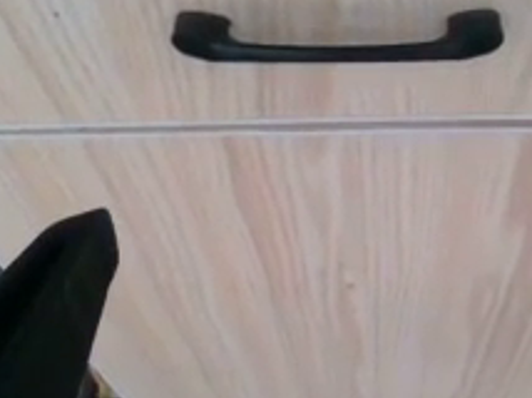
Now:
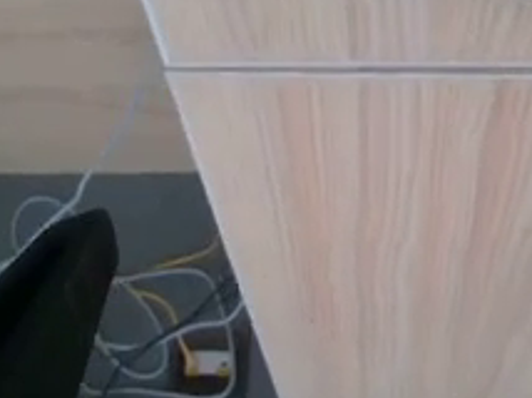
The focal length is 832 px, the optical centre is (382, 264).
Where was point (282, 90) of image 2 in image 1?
[8, 151]
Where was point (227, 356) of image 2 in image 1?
hidden
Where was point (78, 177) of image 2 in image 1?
out of view
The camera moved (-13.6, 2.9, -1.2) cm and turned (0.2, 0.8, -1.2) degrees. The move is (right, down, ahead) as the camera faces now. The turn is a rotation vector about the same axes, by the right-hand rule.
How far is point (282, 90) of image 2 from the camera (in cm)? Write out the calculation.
In image 1: (8, 151)
Lens distortion: small
With the camera's turn undone = (8, 151) rotated by (-0.2, -0.8, 1.2) degrees = (-3, 145)
Shift in x = -3 - 282 = -285 px
Pixels from centre = -3 - 382 = -385 px
Depth = (focal length * move right - pixels from centre * move ahead) / shift = (832 * (-13.6) - (-385) * (-1.2)) / (-285) = (-11315.2 - 462) / (-285) = -11777.2 / (-285) = 41.3 cm
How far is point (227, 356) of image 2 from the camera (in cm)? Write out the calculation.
In image 1: hidden, so can't triangulate
Depth by eye ~ 108.9 cm
